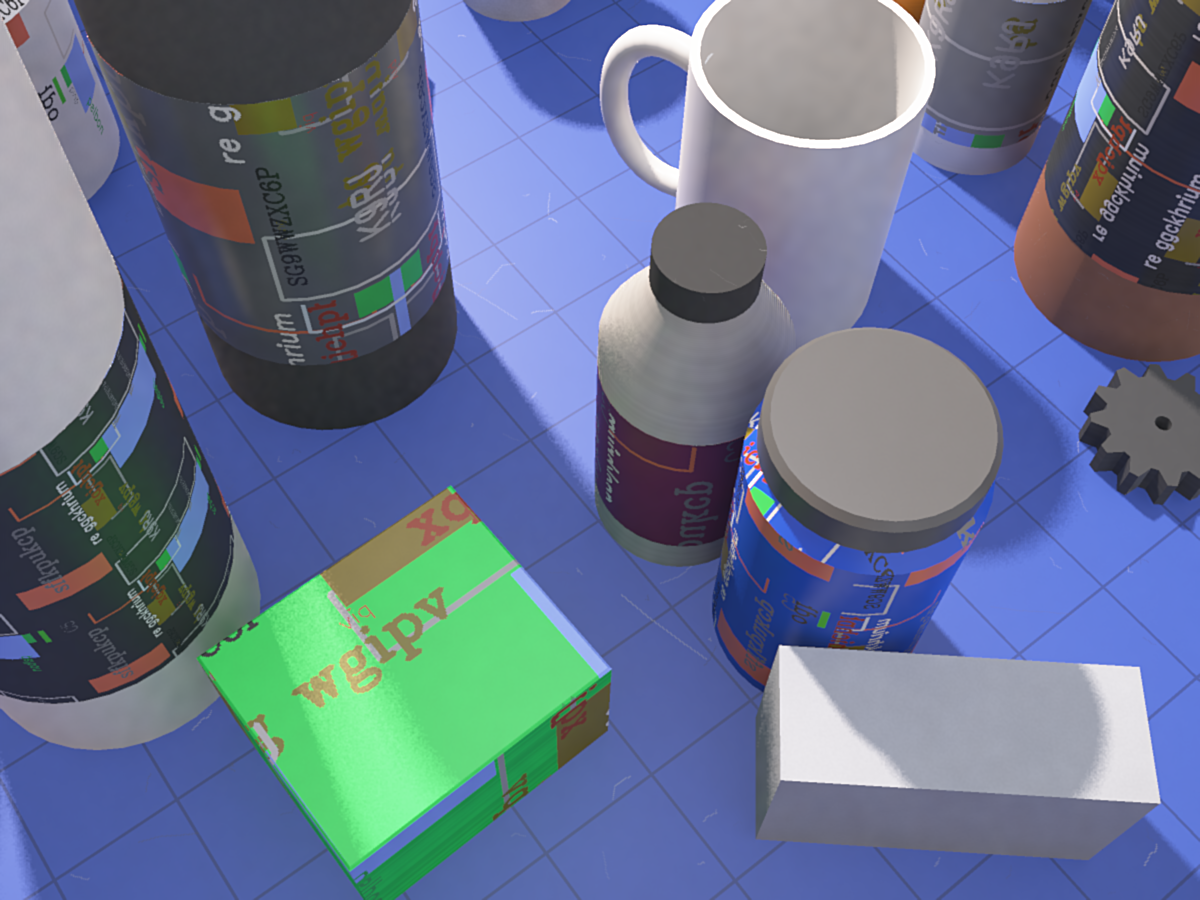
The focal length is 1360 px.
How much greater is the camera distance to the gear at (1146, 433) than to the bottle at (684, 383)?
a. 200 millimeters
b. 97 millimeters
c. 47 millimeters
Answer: b
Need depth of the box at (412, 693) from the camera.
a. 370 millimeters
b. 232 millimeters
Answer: a
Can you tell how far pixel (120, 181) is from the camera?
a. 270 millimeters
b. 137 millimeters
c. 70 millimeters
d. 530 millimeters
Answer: d
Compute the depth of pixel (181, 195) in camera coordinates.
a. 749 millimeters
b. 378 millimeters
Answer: b
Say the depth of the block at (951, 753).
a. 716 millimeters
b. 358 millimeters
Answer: b
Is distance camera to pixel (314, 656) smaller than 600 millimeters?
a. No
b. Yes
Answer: b
